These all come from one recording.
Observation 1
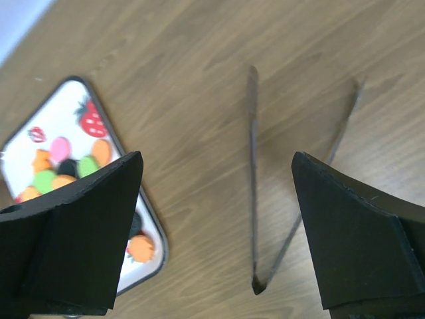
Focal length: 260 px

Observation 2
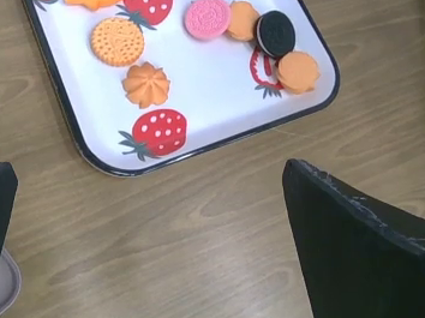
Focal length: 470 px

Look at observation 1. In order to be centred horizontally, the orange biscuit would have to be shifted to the right.
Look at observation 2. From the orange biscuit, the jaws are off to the right as seen in the photo.
